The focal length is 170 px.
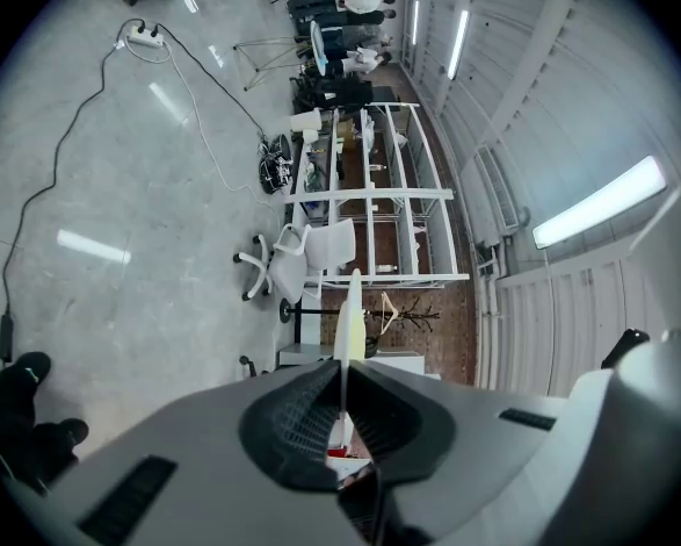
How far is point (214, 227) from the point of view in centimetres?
84.0

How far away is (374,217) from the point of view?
2.093 metres

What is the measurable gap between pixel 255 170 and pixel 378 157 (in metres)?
1.887

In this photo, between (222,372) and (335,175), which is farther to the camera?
(335,175)

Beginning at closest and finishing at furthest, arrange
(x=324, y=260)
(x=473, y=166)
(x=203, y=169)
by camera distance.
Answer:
(x=203, y=169)
(x=324, y=260)
(x=473, y=166)

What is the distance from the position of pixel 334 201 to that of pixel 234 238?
1.027 m

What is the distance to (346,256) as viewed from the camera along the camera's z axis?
136.6 cm

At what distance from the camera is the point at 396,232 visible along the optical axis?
2.059 m

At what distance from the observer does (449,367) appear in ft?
5.585

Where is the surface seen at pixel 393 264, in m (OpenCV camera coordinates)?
(0.620, -0.102, 1.979)

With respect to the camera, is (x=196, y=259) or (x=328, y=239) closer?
(x=196, y=259)

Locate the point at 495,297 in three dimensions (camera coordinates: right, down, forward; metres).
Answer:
(1.641, 0.262, 1.478)

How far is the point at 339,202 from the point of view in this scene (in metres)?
1.746

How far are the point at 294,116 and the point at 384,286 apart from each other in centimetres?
230.2

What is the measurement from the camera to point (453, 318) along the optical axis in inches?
71.46

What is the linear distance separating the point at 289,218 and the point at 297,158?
86.9cm

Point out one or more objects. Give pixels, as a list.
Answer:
- plate (350,311)

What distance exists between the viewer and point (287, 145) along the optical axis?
1.481 metres
